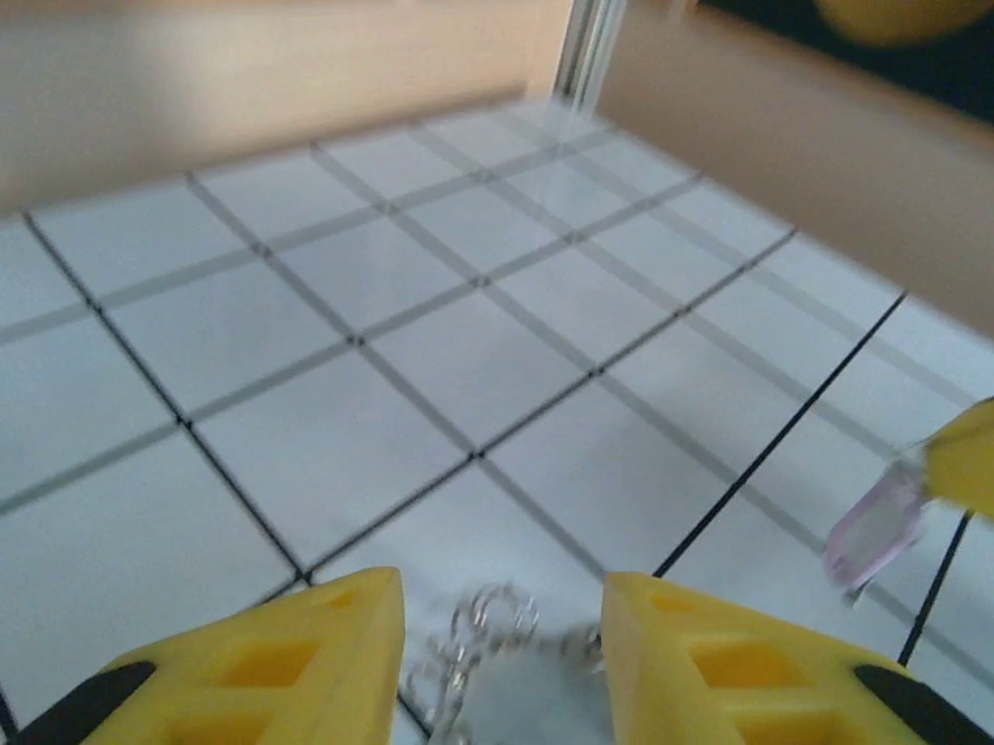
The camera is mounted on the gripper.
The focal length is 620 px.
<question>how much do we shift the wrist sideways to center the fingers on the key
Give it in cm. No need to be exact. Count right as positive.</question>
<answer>12</answer>
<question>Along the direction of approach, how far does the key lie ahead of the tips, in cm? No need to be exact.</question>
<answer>9</answer>
